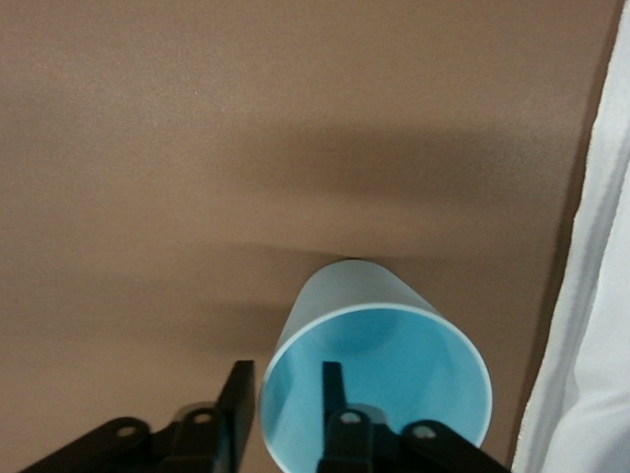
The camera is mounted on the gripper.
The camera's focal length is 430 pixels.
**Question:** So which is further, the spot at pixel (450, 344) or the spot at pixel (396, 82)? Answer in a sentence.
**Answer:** I think the spot at pixel (396, 82).

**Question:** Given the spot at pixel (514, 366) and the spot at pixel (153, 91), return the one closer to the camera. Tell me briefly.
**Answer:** The spot at pixel (153, 91).

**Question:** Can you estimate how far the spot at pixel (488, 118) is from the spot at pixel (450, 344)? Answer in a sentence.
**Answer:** That's roughly 0.106 meters.

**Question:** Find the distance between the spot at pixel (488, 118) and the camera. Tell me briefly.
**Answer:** Depth: 0.197 meters.

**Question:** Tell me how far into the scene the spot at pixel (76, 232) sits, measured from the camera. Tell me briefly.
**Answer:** Approximately 0.204 meters.

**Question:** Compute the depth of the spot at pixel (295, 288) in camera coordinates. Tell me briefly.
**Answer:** 0.212 meters or so.

